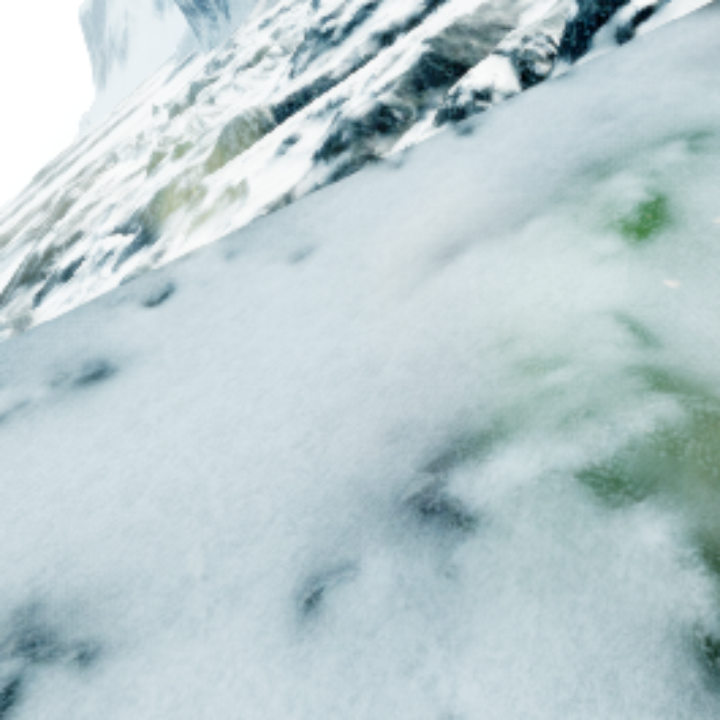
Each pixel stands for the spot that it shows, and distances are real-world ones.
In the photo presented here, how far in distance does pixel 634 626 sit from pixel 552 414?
0.29 m

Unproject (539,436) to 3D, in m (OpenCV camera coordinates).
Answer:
(0.23, 0.09, 1.19)

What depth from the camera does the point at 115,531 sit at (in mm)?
1452

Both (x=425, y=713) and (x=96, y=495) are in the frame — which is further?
(x=96, y=495)

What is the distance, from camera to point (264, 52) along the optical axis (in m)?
10.5

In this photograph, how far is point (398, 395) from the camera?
4.80ft

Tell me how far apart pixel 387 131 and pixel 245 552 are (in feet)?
10.5

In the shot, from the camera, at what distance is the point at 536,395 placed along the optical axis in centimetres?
128

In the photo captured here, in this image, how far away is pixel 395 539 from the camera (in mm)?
1189

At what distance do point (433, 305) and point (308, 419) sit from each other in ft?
1.04

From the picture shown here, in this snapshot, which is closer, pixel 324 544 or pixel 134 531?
pixel 324 544

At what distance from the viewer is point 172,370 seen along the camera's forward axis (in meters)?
1.75

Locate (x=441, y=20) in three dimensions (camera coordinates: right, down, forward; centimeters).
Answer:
(55, -232, 561)

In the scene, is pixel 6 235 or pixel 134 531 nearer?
pixel 134 531

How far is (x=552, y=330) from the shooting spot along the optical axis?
143 cm

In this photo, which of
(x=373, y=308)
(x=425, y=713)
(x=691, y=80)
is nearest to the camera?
(x=425, y=713)

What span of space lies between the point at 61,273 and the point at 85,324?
6.37 metres

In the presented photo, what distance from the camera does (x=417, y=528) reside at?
1175 millimetres

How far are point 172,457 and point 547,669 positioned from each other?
76 cm

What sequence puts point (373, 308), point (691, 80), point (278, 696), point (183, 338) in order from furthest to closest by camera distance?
point (691, 80) → point (183, 338) → point (373, 308) → point (278, 696)

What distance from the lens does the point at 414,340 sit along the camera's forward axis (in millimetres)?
1560

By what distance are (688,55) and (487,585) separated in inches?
64.3

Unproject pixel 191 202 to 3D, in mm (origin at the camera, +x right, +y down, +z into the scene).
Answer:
(-1268, -1205, 6315)
